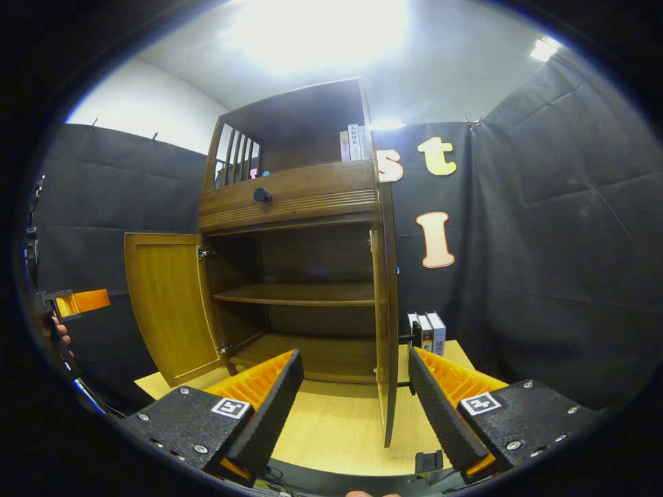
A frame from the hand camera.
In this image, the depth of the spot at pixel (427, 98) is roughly 108.0cm.
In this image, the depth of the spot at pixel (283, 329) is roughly 91.2cm.
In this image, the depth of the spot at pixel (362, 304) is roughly 49.2cm.
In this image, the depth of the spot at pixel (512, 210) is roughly 69.2cm.
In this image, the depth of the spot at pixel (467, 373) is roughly 8.7cm.
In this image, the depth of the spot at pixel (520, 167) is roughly 61.7cm.
